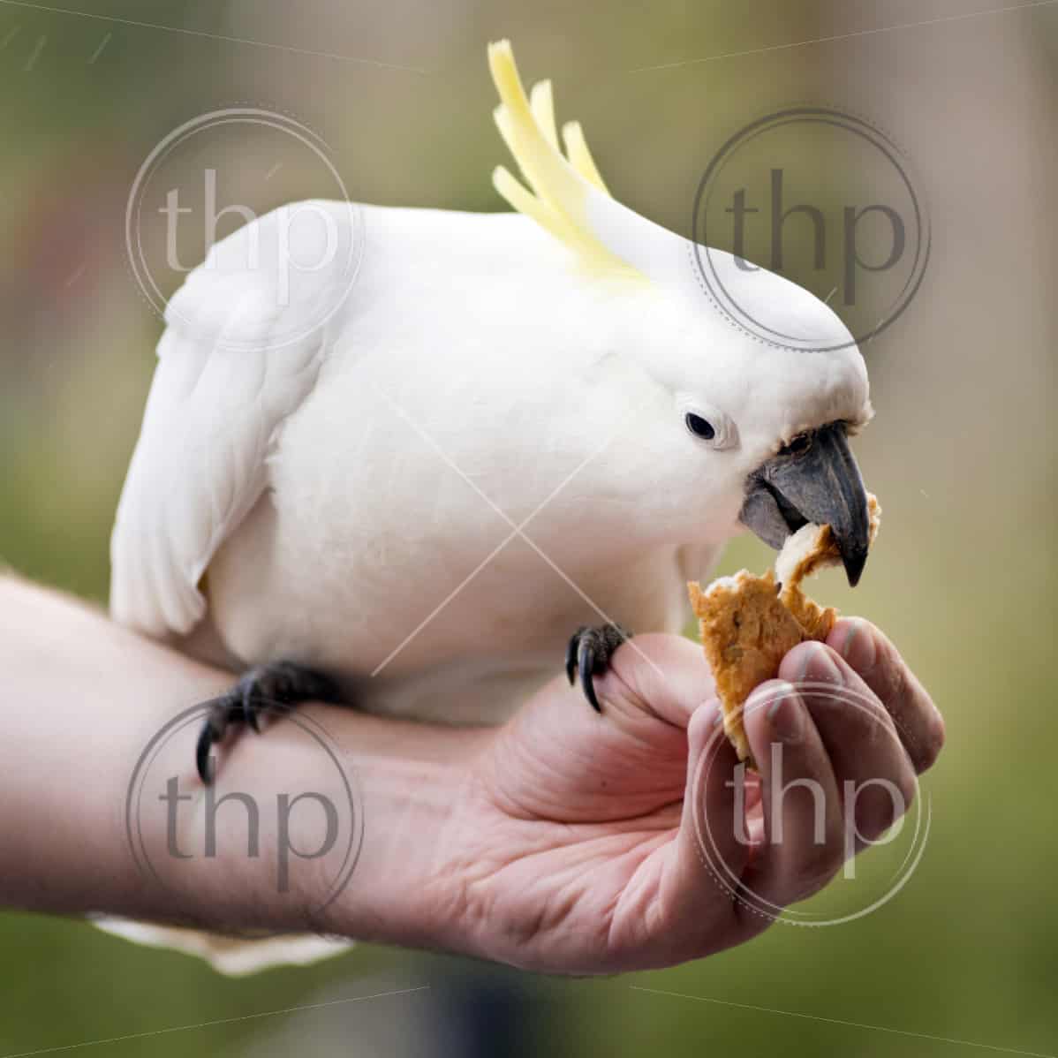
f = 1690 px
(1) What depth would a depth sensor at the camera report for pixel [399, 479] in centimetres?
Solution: around 58.5cm
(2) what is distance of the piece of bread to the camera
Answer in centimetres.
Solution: around 49.9cm
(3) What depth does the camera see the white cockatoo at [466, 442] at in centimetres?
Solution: around 56.8cm
